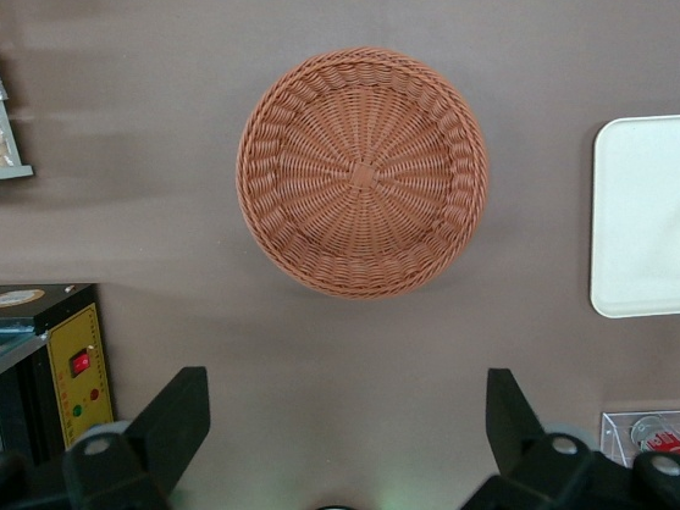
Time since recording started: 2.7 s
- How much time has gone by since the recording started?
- 2.7 seconds have gone by since the recording started.
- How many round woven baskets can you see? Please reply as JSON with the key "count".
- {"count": 1}
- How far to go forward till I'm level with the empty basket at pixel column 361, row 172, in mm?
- about 442 millimeters
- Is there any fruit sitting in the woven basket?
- No, the woven basket is empty.
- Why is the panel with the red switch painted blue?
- The panel with the red switch is actually yellow, not blue.
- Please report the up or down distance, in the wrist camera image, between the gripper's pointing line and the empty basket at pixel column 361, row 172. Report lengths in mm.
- up by 43 millimeters
